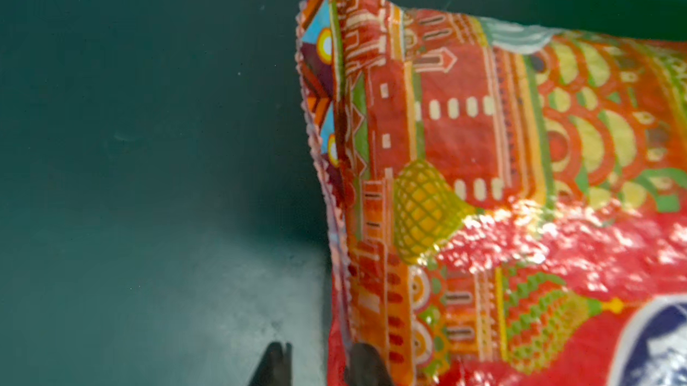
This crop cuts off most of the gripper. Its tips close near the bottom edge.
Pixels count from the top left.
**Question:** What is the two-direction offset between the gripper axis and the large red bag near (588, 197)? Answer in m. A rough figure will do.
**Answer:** 0.06 to the right and 0.04 up

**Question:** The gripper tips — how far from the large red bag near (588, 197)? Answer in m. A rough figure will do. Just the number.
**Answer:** 0.08

